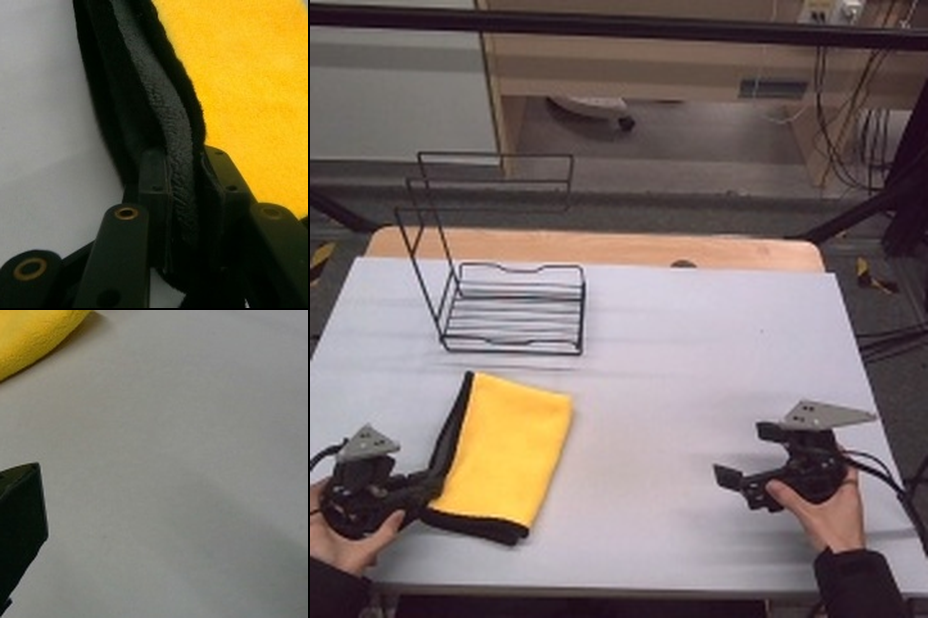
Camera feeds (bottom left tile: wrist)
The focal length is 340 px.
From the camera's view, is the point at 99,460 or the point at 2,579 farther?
the point at 99,460

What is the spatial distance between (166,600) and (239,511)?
5.0cm

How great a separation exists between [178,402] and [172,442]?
0.03 m

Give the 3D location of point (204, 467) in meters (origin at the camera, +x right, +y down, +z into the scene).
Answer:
(0.026, 0.001, 0.173)

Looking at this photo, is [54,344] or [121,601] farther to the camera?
[54,344]

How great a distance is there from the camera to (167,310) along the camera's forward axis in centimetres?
26.7

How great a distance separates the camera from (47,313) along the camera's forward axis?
0.869 ft

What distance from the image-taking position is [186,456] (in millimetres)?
181

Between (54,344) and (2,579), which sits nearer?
(2,579)

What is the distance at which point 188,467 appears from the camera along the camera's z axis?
0.577ft

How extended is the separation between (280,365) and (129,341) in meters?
0.12

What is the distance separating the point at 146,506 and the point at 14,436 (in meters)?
0.11

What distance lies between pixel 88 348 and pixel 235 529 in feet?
0.62

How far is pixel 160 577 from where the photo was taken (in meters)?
0.15

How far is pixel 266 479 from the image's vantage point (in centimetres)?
15.9

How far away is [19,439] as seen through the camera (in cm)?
22.6

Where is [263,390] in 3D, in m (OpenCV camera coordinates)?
(0.064, -0.043, 0.191)

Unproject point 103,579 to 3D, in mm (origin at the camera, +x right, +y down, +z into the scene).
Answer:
(-22, 51, 155)

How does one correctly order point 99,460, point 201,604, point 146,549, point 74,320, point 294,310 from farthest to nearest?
point 74,320 > point 294,310 > point 99,460 > point 146,549 > point 201,604

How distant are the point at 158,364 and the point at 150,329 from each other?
0.04 meters

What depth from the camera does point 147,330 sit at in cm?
25.8

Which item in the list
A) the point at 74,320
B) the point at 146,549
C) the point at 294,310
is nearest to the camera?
the point at 146,549

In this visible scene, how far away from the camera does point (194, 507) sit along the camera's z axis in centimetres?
16.2
